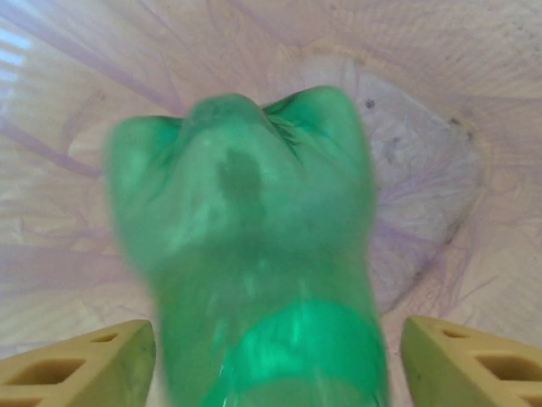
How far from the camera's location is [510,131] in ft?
0.872

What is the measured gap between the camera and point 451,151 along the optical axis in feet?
0.900

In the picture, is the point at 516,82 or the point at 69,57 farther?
the point at 69,57

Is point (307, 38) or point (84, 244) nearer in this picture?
point (307, 38)

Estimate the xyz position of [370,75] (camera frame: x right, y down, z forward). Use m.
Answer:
(0.078, -0.101, 0.276)

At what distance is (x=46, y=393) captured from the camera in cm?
5.9

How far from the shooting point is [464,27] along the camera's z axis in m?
0.261

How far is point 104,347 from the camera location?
0.075 m

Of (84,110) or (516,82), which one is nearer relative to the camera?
(516,82)

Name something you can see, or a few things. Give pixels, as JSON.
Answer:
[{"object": "green bottle", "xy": [248, 249]}]

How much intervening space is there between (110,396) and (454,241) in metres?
0.279

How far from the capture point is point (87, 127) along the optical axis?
1.042 feet

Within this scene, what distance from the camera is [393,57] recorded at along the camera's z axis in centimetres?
27.2

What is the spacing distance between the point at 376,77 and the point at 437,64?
0.046 m

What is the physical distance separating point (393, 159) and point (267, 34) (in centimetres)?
14.3

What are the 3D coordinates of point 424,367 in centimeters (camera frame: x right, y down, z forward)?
(3.6, 3.8, 8.2)

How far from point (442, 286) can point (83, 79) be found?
36.0 centimetres

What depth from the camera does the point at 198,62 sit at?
29.5 centimetres
